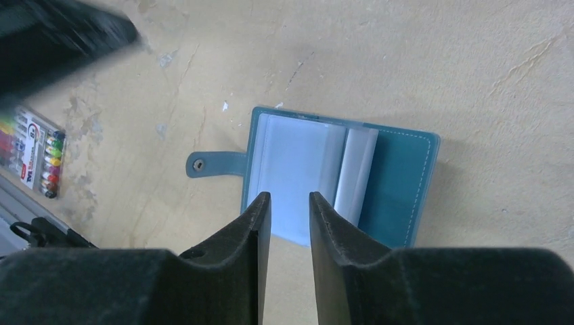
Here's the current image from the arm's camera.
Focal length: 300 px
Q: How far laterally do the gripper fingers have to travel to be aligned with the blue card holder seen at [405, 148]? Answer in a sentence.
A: Compared with the fingertips, the blue card holder sits off to the side by 2.7 in to the right.
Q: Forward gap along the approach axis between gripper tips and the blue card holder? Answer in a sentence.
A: Looking down the gripper's axis, the fingertips are behind the blue card holder by 1.4 in.
